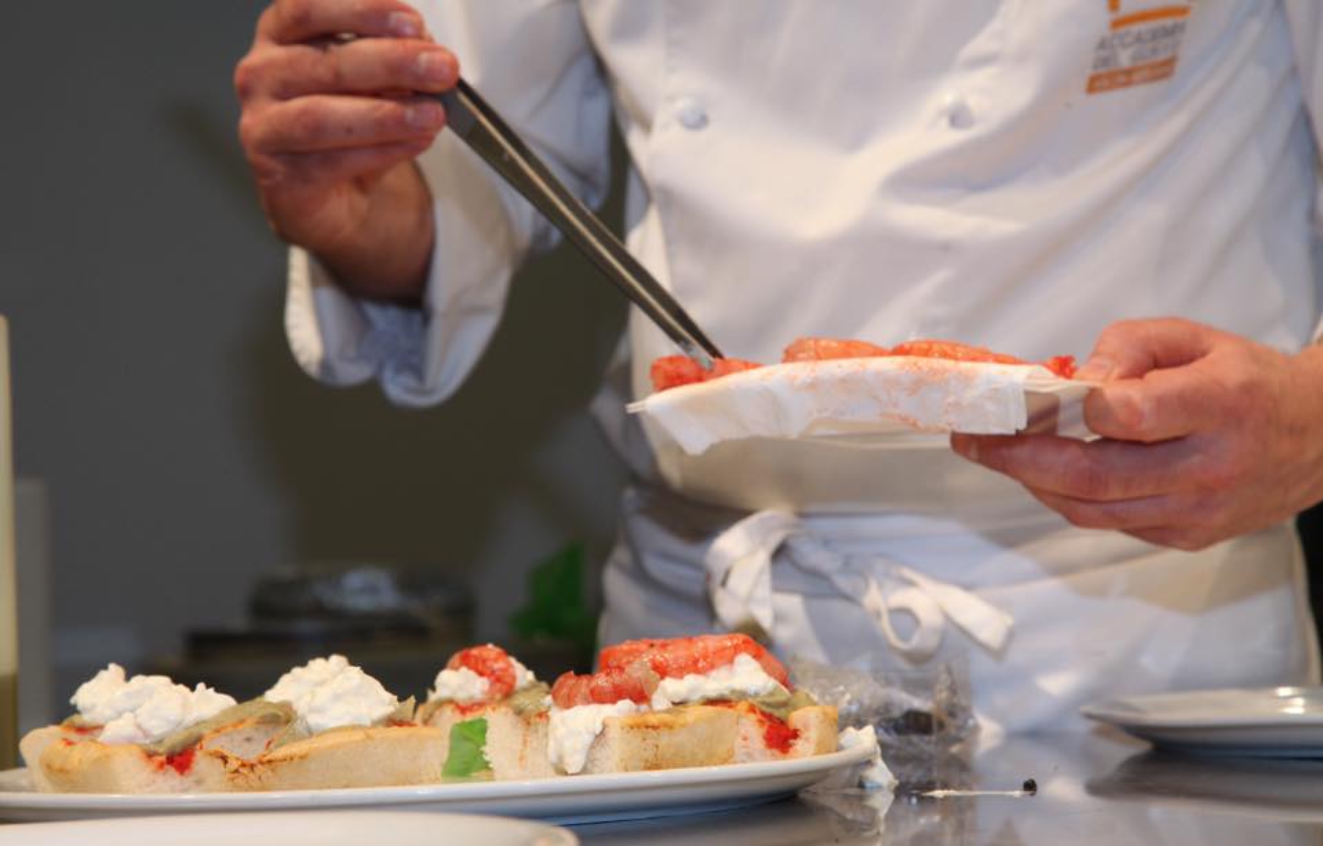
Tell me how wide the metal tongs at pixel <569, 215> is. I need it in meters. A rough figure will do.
0.02 meters

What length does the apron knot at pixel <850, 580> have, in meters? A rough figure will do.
0.20 meters

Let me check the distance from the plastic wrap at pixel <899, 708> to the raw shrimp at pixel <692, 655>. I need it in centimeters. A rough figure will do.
18 centimeters

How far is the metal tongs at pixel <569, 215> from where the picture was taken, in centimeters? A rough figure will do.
169 centimeters

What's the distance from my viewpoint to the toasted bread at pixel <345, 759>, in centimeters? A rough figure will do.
131 centimeters

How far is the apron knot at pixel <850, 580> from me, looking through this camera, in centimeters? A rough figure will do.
180 centimeters

